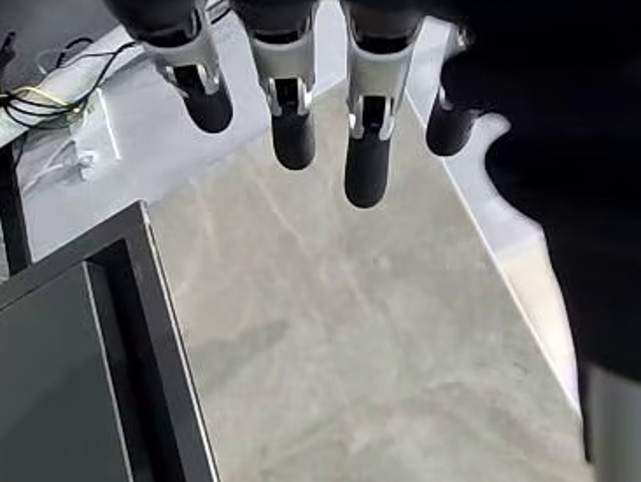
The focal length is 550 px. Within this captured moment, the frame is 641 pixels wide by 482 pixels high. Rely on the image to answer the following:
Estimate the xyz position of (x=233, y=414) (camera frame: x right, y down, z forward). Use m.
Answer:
(-0.046, 0.093, 0.293)

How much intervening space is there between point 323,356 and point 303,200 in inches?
3.42

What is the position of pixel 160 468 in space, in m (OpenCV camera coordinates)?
(-0.088, 0.125, 0.303)

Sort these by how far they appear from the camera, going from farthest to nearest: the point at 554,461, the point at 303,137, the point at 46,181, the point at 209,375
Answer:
the point at 46,181 > the point at 209,375 > the point at 554,461 > the point at 303,137

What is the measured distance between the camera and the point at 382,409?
0.865 feet

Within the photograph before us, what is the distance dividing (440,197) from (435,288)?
0.047 m

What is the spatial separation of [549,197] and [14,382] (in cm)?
37.7

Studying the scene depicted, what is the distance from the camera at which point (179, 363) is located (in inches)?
12.24

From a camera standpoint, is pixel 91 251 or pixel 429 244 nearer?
pixel 429 244

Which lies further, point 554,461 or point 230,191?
point 230,191

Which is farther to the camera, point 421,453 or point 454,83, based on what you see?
point 421,453

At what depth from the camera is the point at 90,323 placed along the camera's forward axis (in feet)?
1.121

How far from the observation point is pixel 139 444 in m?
0.311

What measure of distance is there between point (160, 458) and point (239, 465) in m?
0.050

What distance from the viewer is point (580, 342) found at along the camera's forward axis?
0.065m

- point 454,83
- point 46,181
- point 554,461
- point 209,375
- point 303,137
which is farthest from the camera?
point 46,181

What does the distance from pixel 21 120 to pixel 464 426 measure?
1026 mm

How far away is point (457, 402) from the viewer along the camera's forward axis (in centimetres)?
25.1

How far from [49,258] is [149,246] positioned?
0.279 feet

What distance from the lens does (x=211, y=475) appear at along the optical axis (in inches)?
11.32

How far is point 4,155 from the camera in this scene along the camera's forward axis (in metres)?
1.066

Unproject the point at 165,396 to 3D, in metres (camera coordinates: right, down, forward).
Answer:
(-0.087, 0.088, 0.311)

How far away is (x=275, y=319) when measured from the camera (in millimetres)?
297
